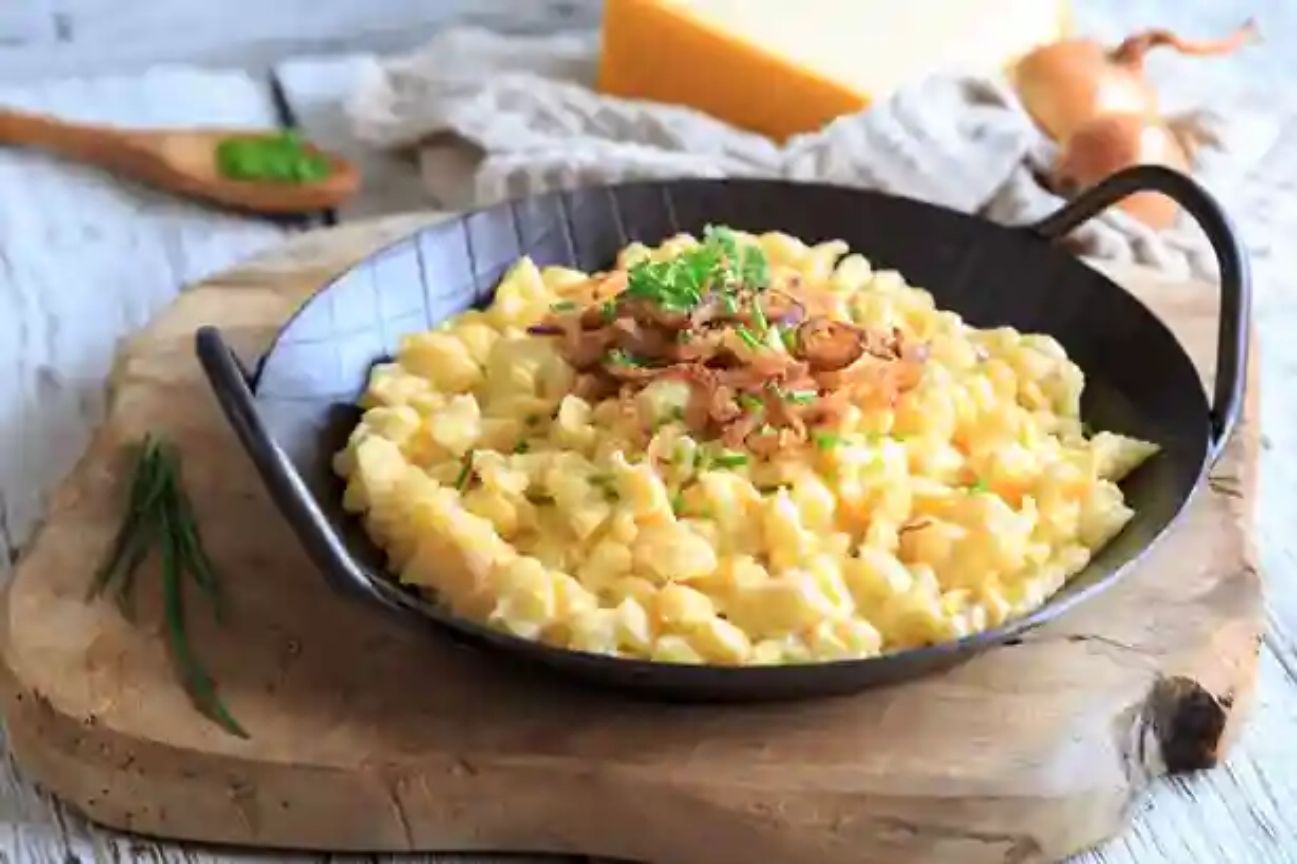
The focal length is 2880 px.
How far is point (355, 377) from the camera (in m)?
0.85
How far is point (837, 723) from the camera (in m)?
0.75
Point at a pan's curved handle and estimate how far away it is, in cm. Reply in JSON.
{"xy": [1224, 256], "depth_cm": 83.0}
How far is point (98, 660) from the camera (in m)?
0.77
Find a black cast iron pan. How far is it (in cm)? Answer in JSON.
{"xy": [873, 227], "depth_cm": 92.3}
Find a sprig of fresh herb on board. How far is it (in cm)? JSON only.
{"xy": [178, 565], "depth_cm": 80.4}
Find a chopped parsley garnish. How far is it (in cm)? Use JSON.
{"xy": [698, 273], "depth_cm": 82.4}
